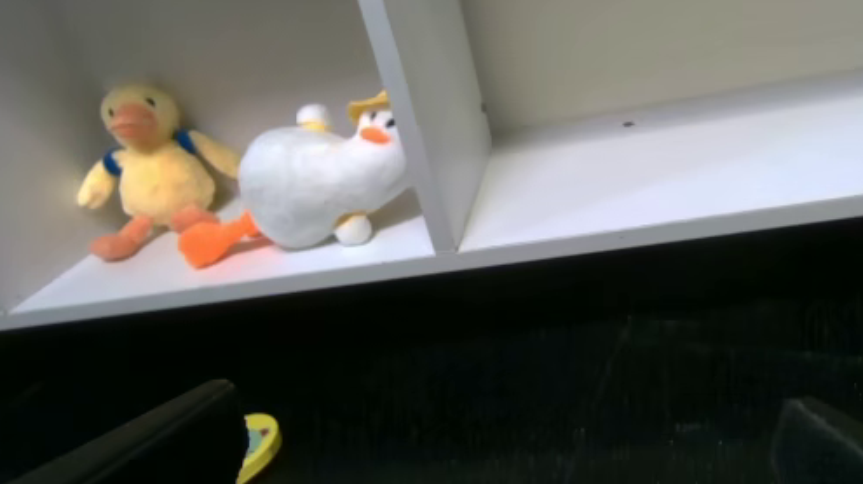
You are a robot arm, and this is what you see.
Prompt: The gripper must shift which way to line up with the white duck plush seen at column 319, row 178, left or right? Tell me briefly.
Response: From what I can see, left.

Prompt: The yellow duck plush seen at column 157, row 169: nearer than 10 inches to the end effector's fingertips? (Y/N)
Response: N

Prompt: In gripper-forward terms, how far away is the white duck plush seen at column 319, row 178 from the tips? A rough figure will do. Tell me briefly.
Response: It's 9 inches.

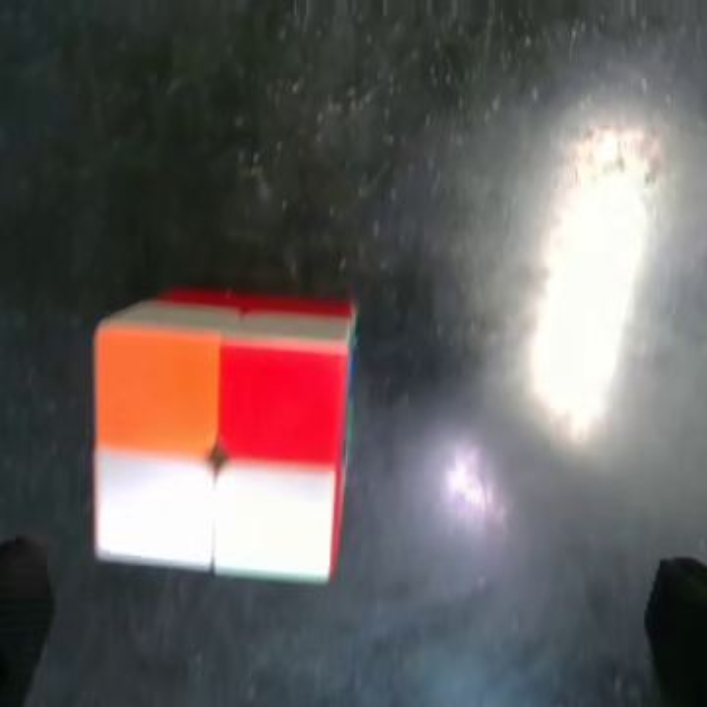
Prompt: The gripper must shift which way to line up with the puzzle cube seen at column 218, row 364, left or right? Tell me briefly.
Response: From what I can see, left.

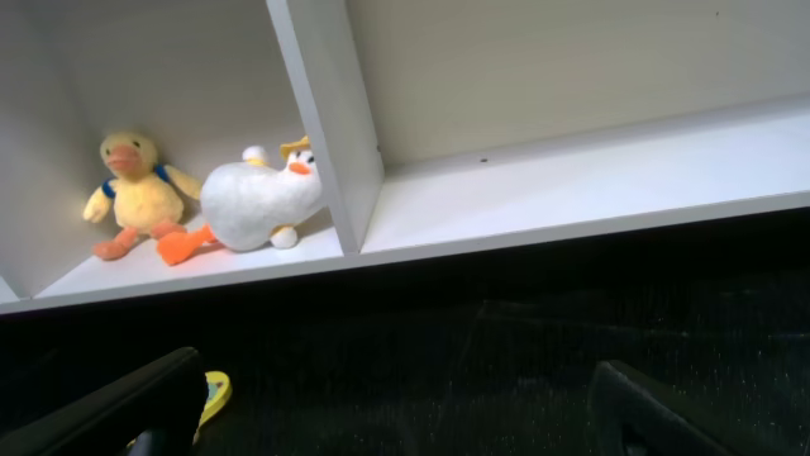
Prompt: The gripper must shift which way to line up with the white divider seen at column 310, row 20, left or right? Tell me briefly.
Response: From what I can see, left.

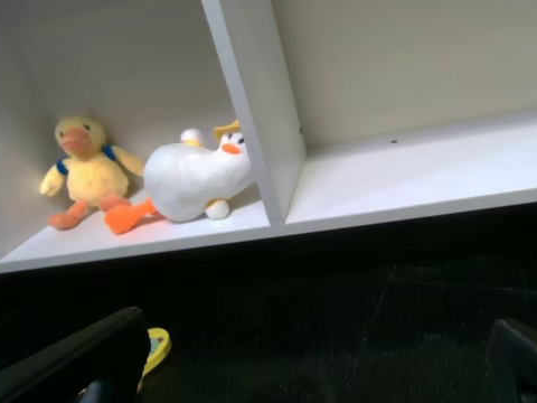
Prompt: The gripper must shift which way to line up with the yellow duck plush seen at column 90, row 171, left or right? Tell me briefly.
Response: From what I can see, left.

